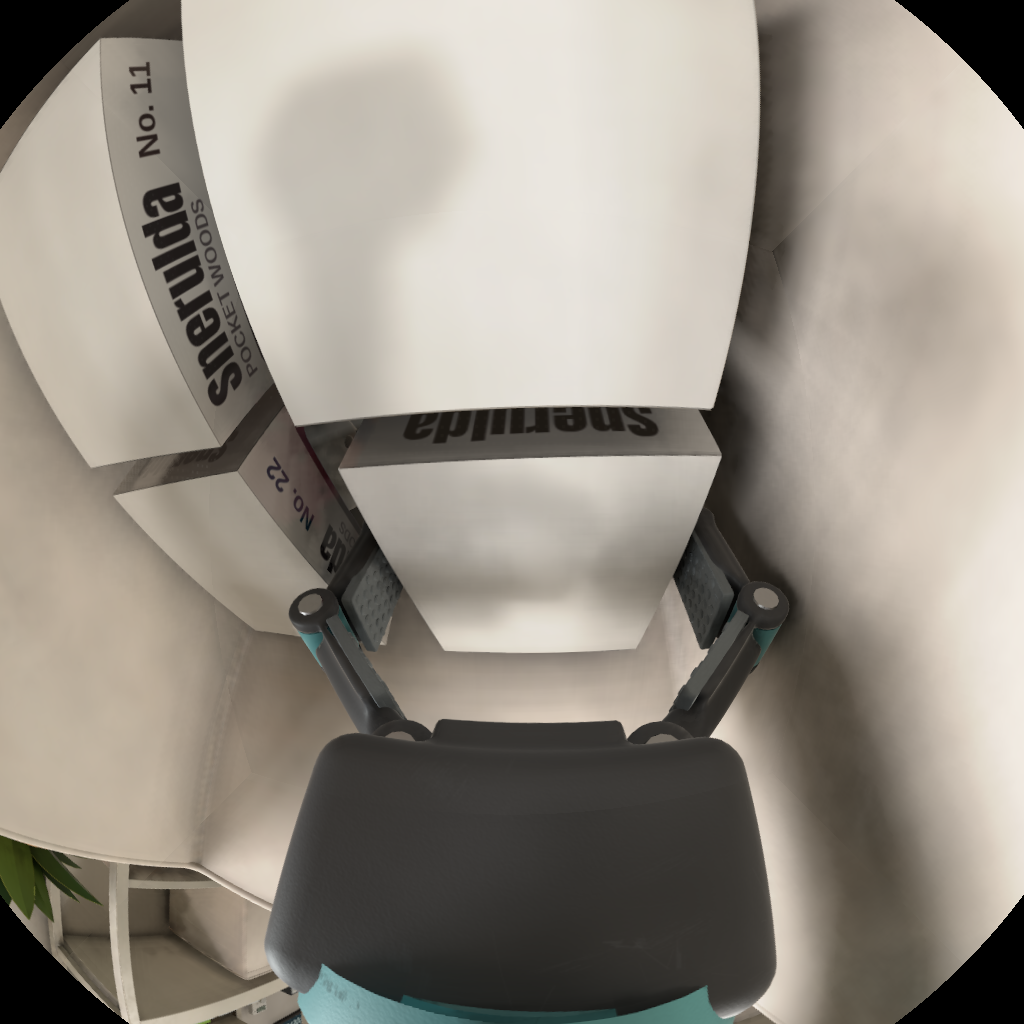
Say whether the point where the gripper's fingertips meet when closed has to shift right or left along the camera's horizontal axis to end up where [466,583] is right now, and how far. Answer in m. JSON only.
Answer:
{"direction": "left", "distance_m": 0.023}

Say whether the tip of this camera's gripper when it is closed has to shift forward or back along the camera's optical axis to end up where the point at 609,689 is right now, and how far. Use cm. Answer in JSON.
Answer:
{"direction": "forward", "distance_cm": 4.0}

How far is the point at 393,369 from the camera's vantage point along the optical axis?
0.06 metres

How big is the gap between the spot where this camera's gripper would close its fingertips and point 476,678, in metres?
0.10

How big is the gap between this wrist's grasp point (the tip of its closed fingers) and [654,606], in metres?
0.05

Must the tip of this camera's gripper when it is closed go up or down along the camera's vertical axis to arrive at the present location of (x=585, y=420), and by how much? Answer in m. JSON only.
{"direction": "up", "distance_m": 0.029}

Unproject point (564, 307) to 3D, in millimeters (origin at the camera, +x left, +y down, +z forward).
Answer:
(-8, -32, 54)

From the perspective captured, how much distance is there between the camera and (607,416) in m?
0.09

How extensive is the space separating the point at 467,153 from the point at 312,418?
0.06 metres

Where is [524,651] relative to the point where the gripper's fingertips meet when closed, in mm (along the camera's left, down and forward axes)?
(4, 52, 24)

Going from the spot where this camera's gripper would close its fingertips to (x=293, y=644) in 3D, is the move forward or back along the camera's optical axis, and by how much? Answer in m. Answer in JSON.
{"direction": "forward", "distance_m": 0.067}

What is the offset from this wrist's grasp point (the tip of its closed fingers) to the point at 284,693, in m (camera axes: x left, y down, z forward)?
(0.142, 0.098, 0.045)

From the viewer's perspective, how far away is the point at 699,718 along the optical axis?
0.07 metres

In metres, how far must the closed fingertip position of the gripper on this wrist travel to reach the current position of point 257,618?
0.15

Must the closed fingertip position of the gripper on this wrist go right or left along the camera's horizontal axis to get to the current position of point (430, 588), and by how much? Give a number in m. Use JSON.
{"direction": "left", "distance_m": 0.035}

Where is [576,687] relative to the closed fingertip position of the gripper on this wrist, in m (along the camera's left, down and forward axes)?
(-0.023, 0.080, 0.043)

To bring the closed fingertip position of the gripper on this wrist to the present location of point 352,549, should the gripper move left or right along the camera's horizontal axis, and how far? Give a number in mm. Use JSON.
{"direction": "left", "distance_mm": 61}

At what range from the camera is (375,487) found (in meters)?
0.09

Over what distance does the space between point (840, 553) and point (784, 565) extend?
0.086 feet

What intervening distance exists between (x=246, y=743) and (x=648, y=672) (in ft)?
0.76
